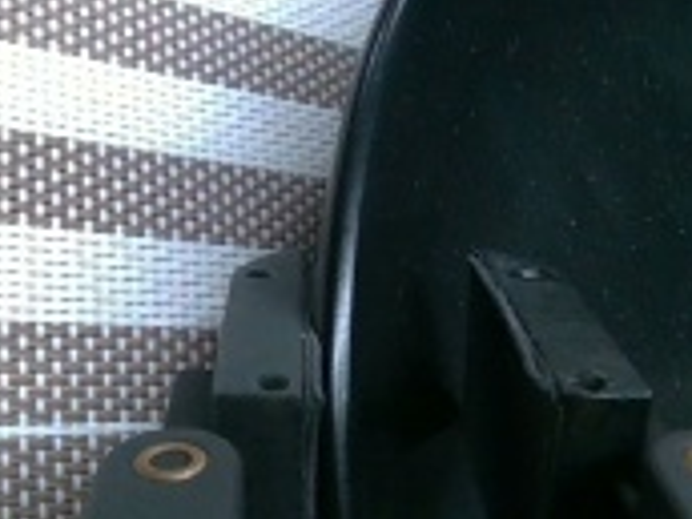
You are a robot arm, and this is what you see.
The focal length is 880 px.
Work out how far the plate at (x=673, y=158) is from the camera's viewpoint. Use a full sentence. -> Looking through the camera, the plate at (x=673, y=158) is about 170 millimetres away.
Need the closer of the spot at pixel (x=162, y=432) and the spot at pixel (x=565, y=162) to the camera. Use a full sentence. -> In the depth comparison of the spot at pixel (x=162, y=432) and the spot at pixel (x=565, y=162), the closer one is the spot at pixel (x=162, y=432).
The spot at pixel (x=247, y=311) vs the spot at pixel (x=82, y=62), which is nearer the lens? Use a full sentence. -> Looking at the spot at pixel (x=247, y=311) and the spot at pixel (x=82, y=62), what sits nearer the lens is the spot at pixel (x=247, y=311).
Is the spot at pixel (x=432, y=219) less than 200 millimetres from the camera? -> yes
